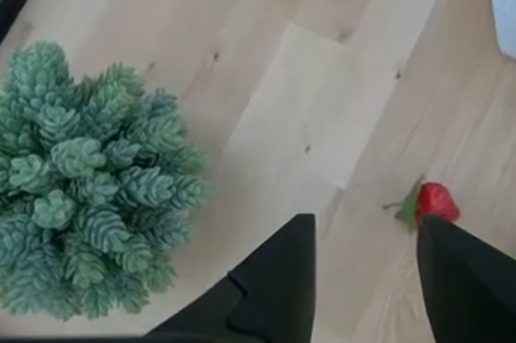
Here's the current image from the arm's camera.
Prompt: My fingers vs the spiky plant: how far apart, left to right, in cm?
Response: 14.0 cm to the left

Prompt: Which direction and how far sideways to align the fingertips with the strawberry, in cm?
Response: 6.1 cm to the right

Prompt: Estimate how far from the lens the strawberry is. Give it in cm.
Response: 31.5 cm

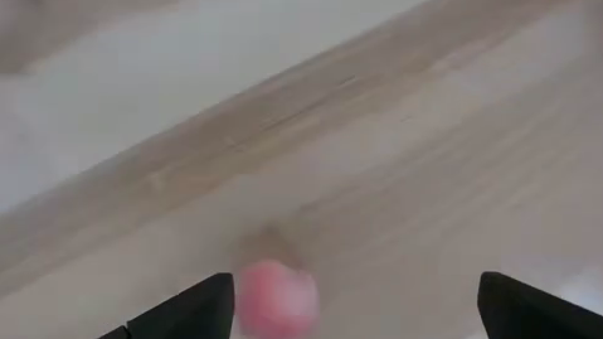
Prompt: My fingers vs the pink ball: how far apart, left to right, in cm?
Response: 2.6 cm to the left

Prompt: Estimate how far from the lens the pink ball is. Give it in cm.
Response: 14.5 cm

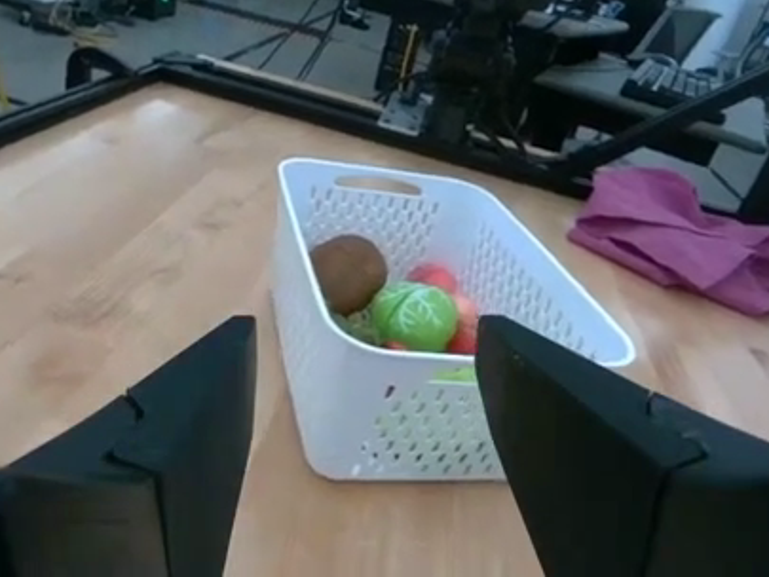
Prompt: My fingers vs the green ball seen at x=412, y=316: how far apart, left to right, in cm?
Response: 4.4 cm to the right

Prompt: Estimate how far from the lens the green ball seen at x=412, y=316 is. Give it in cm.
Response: 34.8 cm

